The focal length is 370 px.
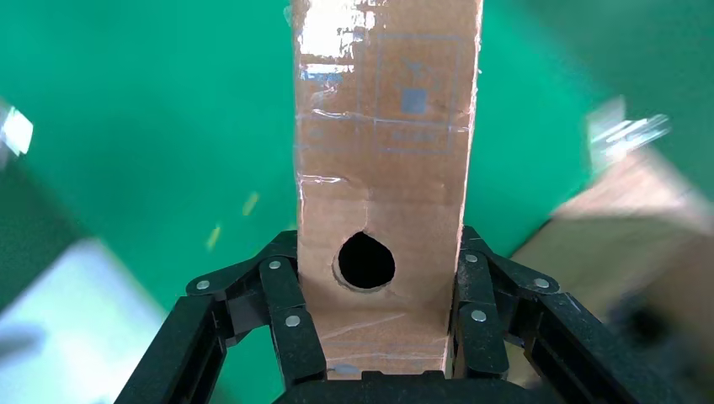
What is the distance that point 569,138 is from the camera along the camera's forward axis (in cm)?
44.3

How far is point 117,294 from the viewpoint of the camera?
0.49 m

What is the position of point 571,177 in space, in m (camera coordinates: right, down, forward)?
(0.257, -0.035, 0.443)

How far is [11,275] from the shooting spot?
495 millimetres

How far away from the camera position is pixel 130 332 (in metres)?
0.49

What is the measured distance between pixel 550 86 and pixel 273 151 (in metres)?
0.35

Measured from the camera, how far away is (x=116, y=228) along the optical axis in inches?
19.08

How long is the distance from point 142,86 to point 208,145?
11.5cm

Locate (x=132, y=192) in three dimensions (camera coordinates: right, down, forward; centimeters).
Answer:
(-29.9, -1.8, 48.2)

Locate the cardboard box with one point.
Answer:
(382, 151)

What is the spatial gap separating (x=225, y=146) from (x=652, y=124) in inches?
20.79

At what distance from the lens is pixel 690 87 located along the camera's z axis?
0.44 m

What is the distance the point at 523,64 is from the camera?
0.45 meters

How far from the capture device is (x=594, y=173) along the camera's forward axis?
1.447 ft

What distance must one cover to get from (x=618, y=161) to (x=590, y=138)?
4.3 centimetres
